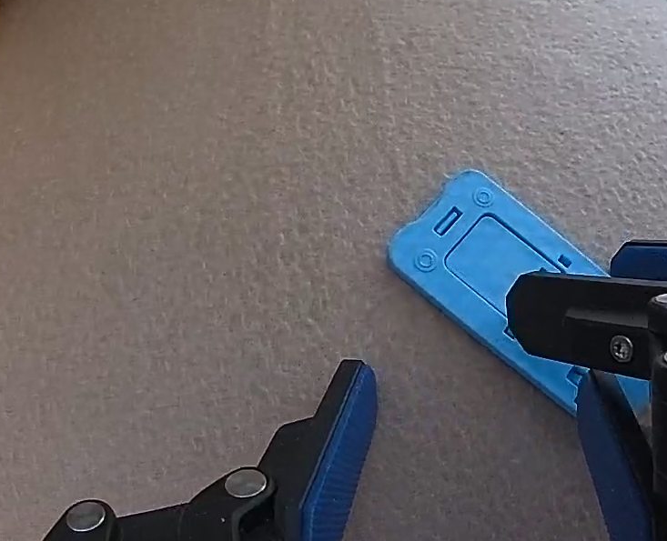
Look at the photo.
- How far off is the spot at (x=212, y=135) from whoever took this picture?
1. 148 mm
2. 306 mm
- 1. 148 mm
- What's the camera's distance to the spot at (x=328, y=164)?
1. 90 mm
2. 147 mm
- 2. 147 mm
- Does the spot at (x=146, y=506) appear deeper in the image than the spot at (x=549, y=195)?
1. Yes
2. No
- 2. No
